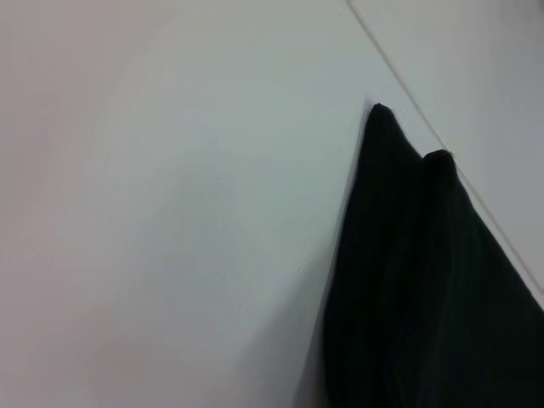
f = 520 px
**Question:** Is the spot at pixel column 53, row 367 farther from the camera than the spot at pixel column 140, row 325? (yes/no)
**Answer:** No

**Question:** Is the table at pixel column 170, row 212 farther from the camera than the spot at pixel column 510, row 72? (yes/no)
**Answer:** No

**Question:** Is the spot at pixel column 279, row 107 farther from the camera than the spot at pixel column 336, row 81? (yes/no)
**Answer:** No

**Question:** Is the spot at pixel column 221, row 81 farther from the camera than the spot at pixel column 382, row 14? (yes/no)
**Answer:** No

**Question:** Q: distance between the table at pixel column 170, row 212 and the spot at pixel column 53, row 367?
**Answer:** Around 6.0 centimetres

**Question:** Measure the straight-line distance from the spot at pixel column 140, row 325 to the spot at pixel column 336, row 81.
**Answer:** Around 17.9 centimetres

